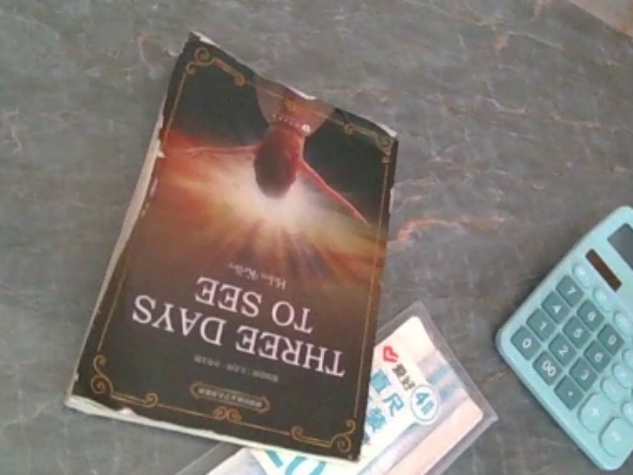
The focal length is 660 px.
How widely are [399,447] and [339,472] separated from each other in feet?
0.132

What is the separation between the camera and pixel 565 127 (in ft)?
1.666

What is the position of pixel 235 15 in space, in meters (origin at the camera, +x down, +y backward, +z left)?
(-0.138, -0.423, 0.050)

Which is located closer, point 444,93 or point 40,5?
point 40,5

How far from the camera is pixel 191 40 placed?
0.371 metres

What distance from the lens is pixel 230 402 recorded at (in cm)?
31.5

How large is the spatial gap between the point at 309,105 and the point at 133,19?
0.112 m

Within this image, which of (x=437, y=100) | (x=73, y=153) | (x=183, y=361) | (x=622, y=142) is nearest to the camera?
(x=183, y=361)

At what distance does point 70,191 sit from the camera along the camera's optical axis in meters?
0.343

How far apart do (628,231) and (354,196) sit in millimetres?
198

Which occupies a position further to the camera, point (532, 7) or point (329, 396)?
point (532, 7)

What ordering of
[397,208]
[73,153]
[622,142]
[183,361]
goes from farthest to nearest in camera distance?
[622,142], [397,208], [73,153], [183,361]

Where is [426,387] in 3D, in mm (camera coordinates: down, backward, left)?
(88, -374, -64)

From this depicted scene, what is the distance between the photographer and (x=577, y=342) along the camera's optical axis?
409 millimetres

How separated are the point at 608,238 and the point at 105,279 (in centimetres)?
32.4

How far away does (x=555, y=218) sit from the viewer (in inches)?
18.44

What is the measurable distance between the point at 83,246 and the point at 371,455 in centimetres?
18.4

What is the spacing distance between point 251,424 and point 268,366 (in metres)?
0.030

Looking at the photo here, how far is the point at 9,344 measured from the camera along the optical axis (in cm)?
30.5

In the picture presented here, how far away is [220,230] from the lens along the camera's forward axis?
0.347 meters

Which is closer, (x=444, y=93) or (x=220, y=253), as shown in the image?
(x=220, y=253)

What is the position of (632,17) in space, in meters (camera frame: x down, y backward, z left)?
(-0.196, -0.575, -0.281)

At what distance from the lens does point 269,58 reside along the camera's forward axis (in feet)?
1.382
